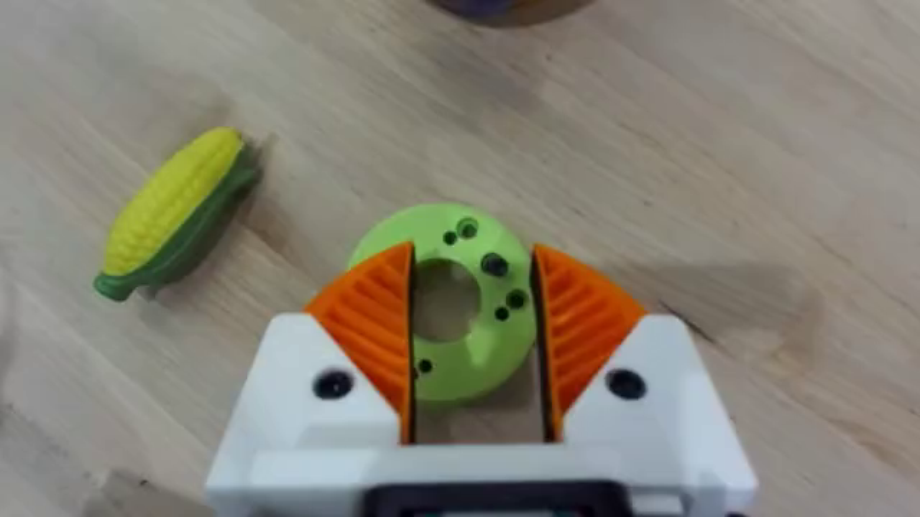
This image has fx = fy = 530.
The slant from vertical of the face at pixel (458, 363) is 89 degrees.
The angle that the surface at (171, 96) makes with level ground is 0 degrees.
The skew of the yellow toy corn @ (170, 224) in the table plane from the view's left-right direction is 51 degrees.
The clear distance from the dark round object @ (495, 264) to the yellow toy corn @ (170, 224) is 11.6 cm.
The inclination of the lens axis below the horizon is 82 degrees.
